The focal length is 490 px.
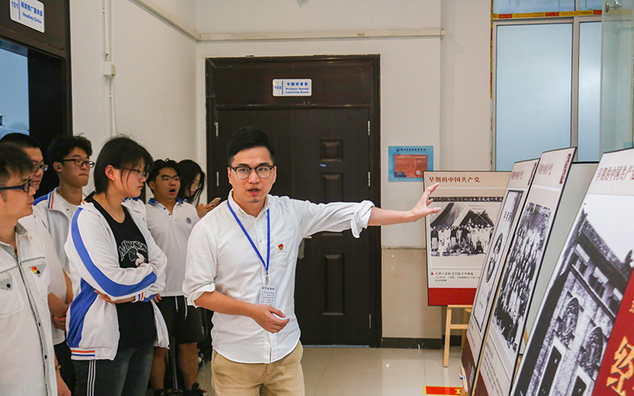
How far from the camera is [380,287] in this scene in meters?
4.46

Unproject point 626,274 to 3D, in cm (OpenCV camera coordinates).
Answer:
(48, 12, 76)

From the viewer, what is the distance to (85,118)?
285cm

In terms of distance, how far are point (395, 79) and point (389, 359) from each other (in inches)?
95.9

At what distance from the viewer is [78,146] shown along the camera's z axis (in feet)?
7.98

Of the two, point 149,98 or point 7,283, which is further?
point 149,98

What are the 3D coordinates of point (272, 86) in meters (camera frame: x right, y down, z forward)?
(-0.41, -1.01, 4.48)

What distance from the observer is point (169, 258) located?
3.00 metres

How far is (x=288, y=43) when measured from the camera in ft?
14.8

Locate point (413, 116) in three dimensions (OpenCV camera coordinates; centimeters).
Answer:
(86, -72, 440)

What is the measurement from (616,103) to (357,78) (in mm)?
2183

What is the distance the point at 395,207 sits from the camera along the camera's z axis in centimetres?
443

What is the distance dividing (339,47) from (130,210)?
2.84m

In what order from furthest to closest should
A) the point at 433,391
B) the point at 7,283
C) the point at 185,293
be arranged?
1. the point at 433,391
2. the point at 185,293
3. the point at 7,283

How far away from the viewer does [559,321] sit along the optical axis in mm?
961

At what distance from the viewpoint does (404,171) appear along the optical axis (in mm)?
4398

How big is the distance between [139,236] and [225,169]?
2.46 m

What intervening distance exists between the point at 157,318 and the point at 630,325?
191cm

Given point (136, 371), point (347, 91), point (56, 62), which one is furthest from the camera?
point (347, 91)

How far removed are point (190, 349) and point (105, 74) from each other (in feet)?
5.91

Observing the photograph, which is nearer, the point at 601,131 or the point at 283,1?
the point at 601,131

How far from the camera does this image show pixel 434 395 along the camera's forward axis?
133 inches

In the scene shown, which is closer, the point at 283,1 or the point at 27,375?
the point at 27,375
